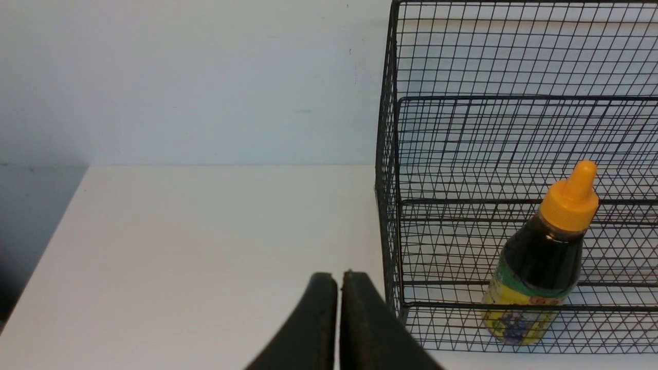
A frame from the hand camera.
Based on this photo, what's the distance between the surface at (446, 122) and the surface at (242, 338) (millimeters)? Answer: 334
Estimate, in the real 3D scene, the distance from the surface at (408, 23) to the surface at (310, 149). [millimeters] Answer: 195
As seen in the photo, which lies farther from the camera: the surface at (310, 149) or the surface at (22, 355)? Answer: surface at (310, 149)
What's nearer the camera in this picture, the surface at (446, 122) or the surface at (408, 23)? Answer: surface at (408, 23)
Could you estimate how far the surface at (507, 38) is from the camera (millimeters)? Answer: 485
Is the surface at (243, 237) more distant from the camera than 1000mm? Answer: no
Give me the depth of the surface at (242, 338). [millimeters] Answer: 440
Now find how far the surface at (22, 355) is from the surface at (507, 38). [millimeters] Answer: 563
